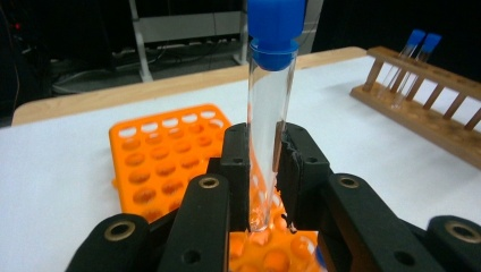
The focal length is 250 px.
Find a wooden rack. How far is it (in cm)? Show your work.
Location: (455, 135)
Endpoints: (413, 129), (445, 71)
Size in the image = √((445 - 413)² + (129 - 71)²) = 66 px
Physical size ≈ 8.9 cm
Depth = focal length × physical size / size in the image = 250 × 8.9 / 66 = 33.7 cm
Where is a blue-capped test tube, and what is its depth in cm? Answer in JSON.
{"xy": [276, 16], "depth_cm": 5.5}
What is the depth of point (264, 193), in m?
0.092
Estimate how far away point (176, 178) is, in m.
0.214
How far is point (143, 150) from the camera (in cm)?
23.8
